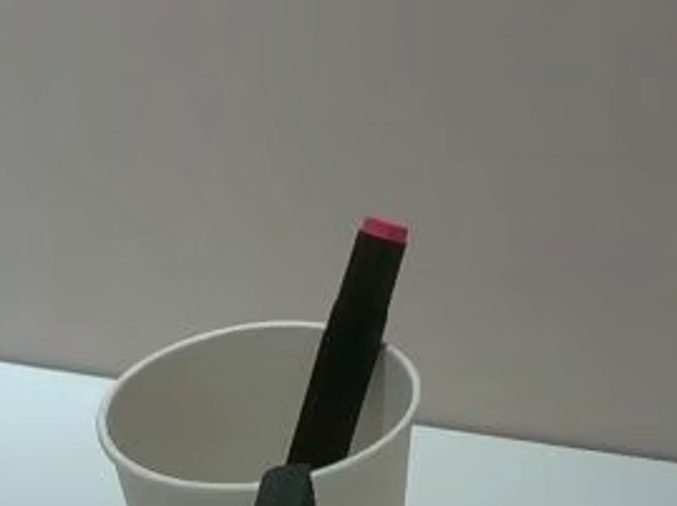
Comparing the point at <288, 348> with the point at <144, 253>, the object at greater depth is the point at <144, 253>.
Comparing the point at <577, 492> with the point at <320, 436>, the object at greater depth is the point at <577, 492>.
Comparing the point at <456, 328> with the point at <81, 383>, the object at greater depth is the point at <81, 383>.
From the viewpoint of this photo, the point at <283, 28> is 0.42 m away.
